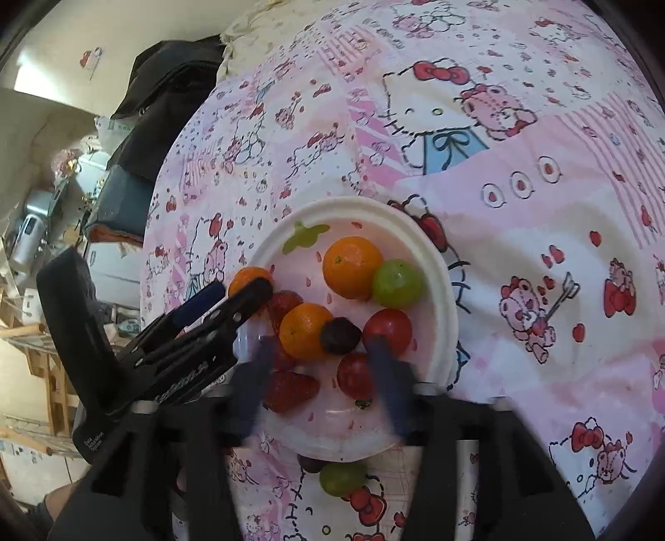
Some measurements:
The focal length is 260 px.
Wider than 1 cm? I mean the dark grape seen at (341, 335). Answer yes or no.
yes
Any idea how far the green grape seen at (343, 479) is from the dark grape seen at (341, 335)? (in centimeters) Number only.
10.6
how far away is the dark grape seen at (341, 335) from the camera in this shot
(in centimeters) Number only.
15.9
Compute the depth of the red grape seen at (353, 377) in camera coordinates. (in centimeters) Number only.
15.5
